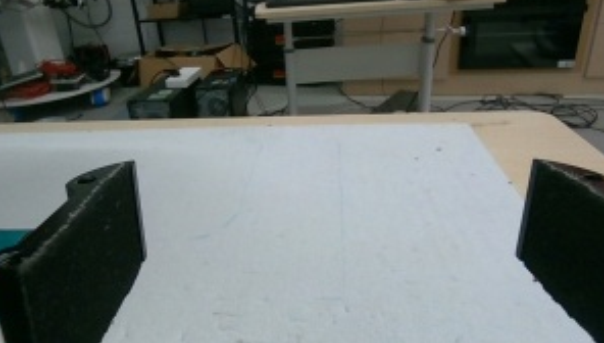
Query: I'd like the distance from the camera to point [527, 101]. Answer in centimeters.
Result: 261.7
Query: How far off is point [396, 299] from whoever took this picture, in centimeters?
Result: 22.9
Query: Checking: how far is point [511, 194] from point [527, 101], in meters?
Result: 2.612
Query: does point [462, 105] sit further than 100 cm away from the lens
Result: yes
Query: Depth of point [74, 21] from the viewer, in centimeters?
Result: 329.1
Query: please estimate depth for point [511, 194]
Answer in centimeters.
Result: 31.7
